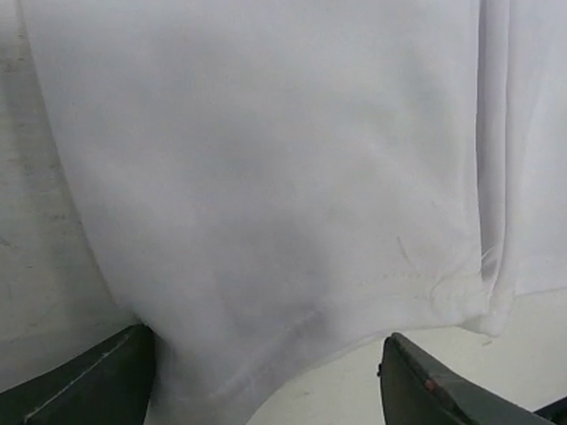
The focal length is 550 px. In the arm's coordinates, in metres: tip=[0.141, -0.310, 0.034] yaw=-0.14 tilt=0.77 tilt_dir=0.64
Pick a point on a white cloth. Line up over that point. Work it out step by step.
White cloth: at (330, 140)
Where the gripper would land: (230, 315)
Error right in the image: about 0.034 m
Error up in the image: about 0.048 m
Image right, in the arm's axes = (cos(yaw), sin(yaw)) = (cos(-0.14), sin(-0.14)) = (0.990, -0.140)
Image up, in the arm's axes = (-sin(yaw), cos(yaw)) = (0.140, 0.990)
Move = error right * image right + error up * image up = 0.034 * (0.990, -0.140) + 0.048 * (0.140, 0.990) = (0.040, 0.043) m
New position = tip + move = (0.141, -0.310) + (0.040, 0.043) = (0.181, -0.267) m
Distance to move = sqrt(0.040^2 + 0.043^2) = 0.059 m
Lined up before moving (within 0.02 m)? 0.059 >= 0.02, so no
